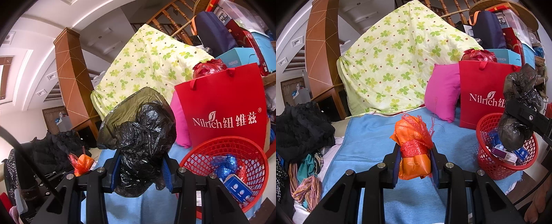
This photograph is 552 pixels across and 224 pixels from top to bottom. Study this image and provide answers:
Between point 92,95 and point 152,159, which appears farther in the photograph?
point 92,95

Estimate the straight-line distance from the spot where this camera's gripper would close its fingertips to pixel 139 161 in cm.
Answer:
3.0

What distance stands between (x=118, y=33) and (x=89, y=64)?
57.07 inches

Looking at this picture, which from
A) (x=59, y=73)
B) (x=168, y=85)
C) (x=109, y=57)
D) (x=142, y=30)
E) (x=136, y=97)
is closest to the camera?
(x=136, y=97)

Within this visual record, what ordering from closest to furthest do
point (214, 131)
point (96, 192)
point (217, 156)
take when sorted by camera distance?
point (96, 192), point (217, 156), point (214, 131)

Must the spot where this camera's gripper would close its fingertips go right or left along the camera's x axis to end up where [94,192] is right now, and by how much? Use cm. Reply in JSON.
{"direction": "left", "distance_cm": 2.9}

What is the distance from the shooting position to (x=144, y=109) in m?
0.110

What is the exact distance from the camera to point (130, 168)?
3.94 inches

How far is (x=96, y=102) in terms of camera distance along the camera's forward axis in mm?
1339

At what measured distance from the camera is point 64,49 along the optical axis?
1.115 m

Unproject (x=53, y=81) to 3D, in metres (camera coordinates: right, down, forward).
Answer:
(-2.803, -1.319, 2.425)

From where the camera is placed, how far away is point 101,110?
1287 mm

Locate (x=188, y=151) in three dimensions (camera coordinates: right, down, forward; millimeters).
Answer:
(263, 157, 507)

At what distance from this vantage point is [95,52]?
2635 millimetres

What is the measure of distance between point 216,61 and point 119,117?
57.3cm

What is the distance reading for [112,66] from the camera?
129.2 cm

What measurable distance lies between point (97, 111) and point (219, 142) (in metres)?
1.429

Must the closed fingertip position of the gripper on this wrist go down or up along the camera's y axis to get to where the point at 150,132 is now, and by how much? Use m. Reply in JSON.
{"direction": "up", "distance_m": 0.026}

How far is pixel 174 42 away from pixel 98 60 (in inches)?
127.61

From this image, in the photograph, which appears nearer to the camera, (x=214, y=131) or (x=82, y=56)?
(x=214, y=131)

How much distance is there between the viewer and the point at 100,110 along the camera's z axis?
4.262 ft

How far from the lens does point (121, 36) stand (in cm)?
253.5

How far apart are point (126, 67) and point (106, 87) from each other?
15.50 inches

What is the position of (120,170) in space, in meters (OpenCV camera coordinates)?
(-0.020, 0.051, 0.100)

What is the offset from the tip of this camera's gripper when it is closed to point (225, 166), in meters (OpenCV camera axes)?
(0.251, 0.095, 0.083)

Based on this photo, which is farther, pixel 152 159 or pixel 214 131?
pixel 214 131

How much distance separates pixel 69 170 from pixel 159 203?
0.844 meters
